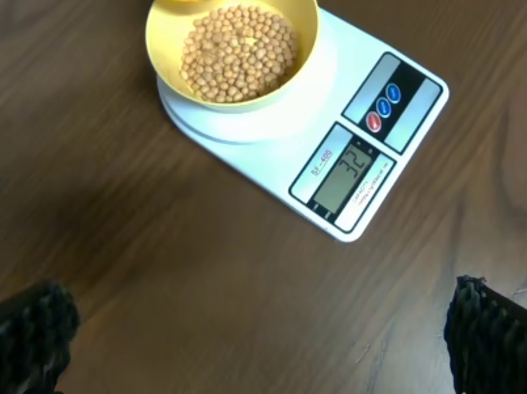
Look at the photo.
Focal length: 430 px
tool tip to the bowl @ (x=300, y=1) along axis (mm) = 251
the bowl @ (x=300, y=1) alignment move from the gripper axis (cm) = 2.6 right; 3.9 up
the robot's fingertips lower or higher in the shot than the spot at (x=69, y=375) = higher
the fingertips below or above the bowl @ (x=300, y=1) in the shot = below
